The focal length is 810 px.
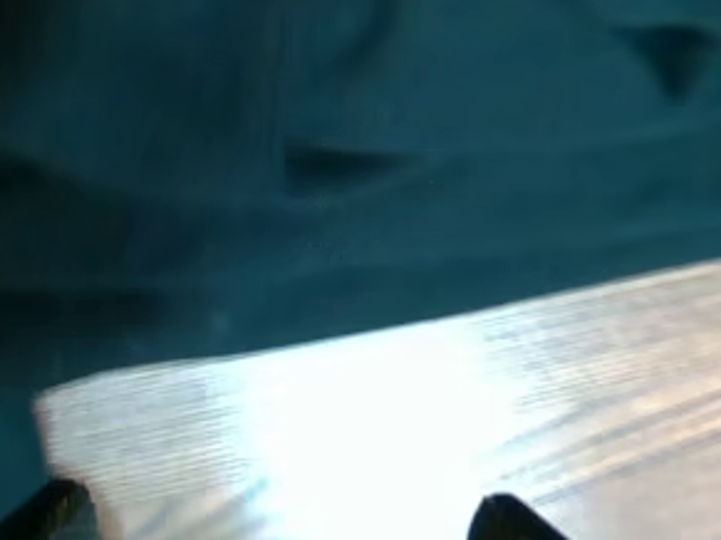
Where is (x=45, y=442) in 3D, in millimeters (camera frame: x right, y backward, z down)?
(-101, -253, 55)

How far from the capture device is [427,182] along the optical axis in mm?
220

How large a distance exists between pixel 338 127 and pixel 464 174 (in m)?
0.040

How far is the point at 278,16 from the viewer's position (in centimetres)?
18.5

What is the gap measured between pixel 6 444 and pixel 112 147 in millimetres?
107

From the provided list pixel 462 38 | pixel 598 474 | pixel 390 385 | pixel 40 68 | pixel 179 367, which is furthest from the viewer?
pixel 598 474

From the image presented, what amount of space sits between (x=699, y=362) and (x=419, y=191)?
148mm

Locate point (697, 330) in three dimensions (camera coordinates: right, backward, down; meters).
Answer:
(0.119, -0.298, 0.021)

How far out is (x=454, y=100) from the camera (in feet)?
0.679

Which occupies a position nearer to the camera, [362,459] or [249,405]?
[249,405]

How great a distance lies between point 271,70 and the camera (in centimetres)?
19.2

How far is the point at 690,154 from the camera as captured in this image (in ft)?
0.779

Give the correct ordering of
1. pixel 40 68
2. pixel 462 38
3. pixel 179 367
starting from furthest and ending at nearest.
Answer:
pixel 179 367 → pixel 462 38 → pixel 40 68

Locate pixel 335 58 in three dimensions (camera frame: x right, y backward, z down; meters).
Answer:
(-0.006, -0.193, -0.051)

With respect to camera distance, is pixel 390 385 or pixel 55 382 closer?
pixel 55 382

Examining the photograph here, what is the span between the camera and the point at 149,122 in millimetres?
191

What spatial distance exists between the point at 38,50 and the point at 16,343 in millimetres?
82

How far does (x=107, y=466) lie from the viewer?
0.876 feet

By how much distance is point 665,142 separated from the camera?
0.233m

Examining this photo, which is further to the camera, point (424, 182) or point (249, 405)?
point (249, 405)

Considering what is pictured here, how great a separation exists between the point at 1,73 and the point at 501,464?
0.226 meters

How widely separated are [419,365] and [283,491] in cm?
7.0

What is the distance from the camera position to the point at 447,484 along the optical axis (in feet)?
1.025
